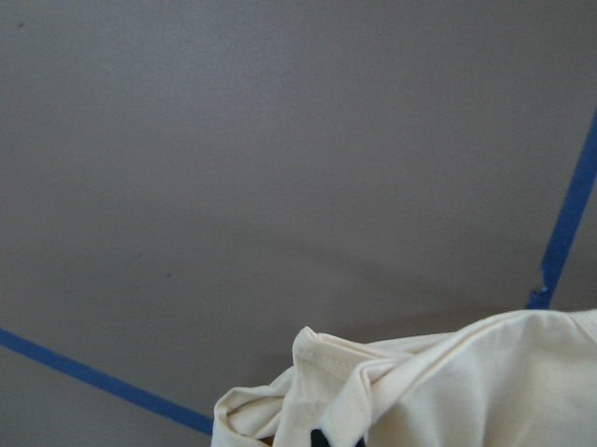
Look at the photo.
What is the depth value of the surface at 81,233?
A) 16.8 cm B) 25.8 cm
B) 25.8 cm
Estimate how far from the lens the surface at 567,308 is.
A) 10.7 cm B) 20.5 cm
B) 20.5 cm
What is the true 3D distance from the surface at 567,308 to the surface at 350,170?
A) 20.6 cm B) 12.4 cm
B) 12.4 cm
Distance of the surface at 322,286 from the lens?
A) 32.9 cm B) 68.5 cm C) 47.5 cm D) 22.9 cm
D) 22.9 cm
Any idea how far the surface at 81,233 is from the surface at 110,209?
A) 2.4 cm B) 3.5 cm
A) 2.4 cm
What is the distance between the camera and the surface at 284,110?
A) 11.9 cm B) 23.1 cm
B) 23.1 cm
